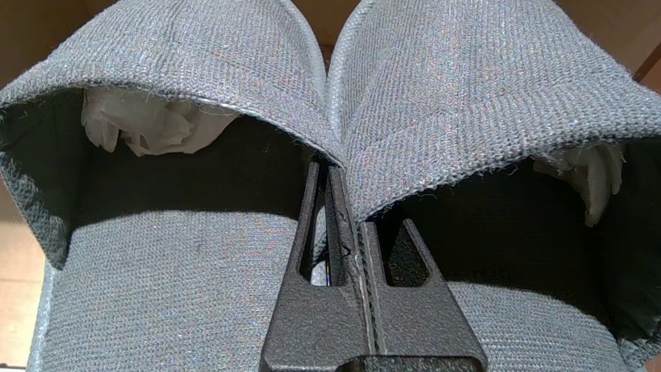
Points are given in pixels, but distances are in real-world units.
Q: Determine the distance from the point at (x=38, y=47) to the point at (x=16, y=278).
A: About 53.6 centimetres.
Q: I'm trying to figure out if the point at (x=38, y=47) or the point at (x=7, y=343) is closer to the camera. Which?
A: The point at (x=7, y=343).
Q: What depth does the camera see the point at (x=321, y=6) at?
A: About 109.4 centimetres.
Q: closer to camera: the point at (x=7, y=0) or the point at (x=74, y=0)?
A: The point at (x=7, y=0).
Q: For the log: distance between the point at (x=7, y=343) and the point at (x=7, y=0)?
A: About 68.4 centimetres.
Q: I'd like the distance from the camera to the point at (x=647, y=6).
A: About 64.4 centimetres.
Q: Estimate how far from the lens the point at (x=16, y=278) is.
A: About 73.3 centimetres.
